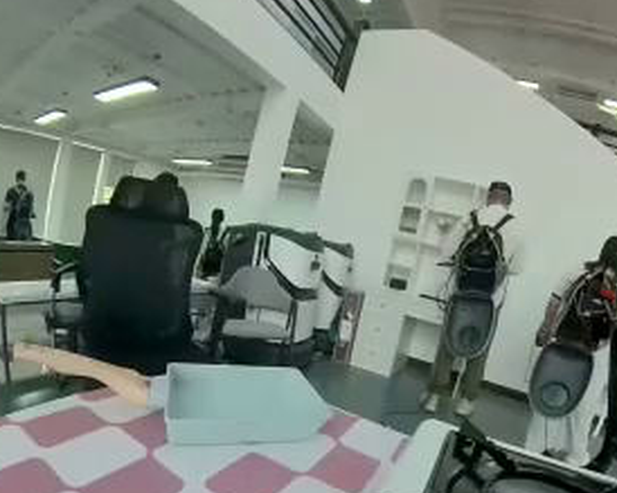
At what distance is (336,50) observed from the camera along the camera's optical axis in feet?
13.01

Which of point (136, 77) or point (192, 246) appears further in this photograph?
point (136, 77)

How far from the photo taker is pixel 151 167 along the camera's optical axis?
229.15 inches

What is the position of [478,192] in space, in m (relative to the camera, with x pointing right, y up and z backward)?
(1.496, 0.549, -2.873)

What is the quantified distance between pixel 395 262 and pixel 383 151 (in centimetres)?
115.5

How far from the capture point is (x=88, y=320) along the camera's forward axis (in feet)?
4.29

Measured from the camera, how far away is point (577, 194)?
8.243 ft

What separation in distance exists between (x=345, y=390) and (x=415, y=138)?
99.16 inches

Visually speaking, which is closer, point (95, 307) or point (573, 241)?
point (95, 307)

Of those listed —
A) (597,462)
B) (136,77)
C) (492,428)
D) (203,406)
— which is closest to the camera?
(203,406)

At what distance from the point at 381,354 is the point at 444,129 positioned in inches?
89.18

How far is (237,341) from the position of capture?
247.4 centimetres

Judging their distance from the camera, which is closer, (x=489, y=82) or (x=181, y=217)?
(x=181, y=217)

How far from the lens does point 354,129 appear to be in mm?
3736

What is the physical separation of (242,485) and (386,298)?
2.63 m

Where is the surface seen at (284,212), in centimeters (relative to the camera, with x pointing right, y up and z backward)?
(-40.1, 57.0, -595.1)

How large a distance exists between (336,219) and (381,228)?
1.700ft

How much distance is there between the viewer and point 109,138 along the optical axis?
5.47 m

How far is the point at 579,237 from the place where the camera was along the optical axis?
8.098 feet

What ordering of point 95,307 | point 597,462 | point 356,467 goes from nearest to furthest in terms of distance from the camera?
point 356,467
point 597,462
point 95,307

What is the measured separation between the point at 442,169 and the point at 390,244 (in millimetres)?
880

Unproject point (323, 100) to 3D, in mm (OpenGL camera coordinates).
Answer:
(114, 1542, -3624)

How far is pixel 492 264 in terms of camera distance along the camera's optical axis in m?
2.00
